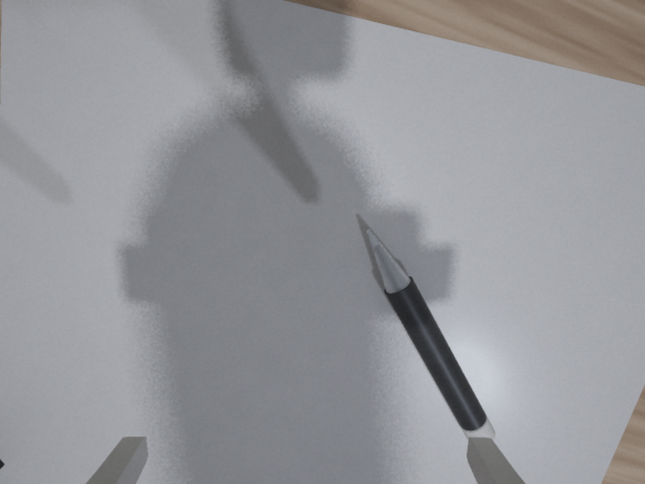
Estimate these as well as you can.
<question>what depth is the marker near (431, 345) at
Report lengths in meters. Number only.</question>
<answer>0.175</answer>
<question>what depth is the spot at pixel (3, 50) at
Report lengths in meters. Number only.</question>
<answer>0.152</answer>
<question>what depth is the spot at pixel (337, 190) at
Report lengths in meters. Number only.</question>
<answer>0.170</answer>
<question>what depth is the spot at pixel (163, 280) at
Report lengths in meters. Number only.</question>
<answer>0.176</answer>
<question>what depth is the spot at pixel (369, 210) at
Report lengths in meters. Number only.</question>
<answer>0.173</answer>
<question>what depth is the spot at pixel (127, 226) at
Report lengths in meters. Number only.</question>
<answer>0.170</answer>
